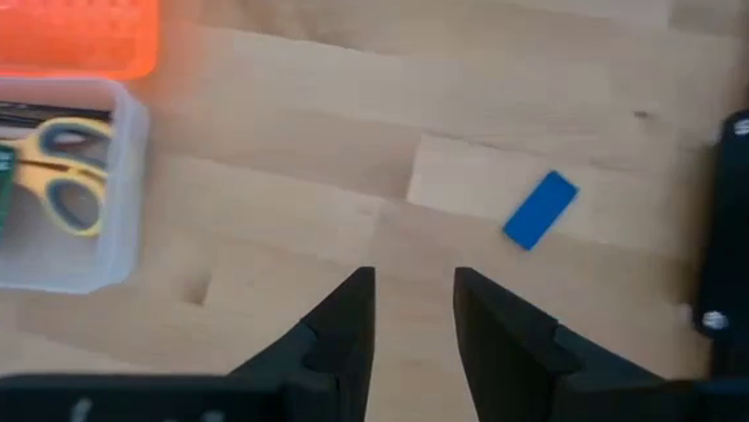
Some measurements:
Distance from the end of the fingers to the lid located at (50,25), please. [inches] A rough figure will do.
Answer:
Roughly 14 in
From the jaws, how far left or right is the yellow-handled scissors located at (54,169) in inches? A rough figure will do.
Answer:
Left: 9 in
9 in forward along the gripper axis — would that still leave it short of the yellow-handled scissors located at (54,169)?
Answer:
No
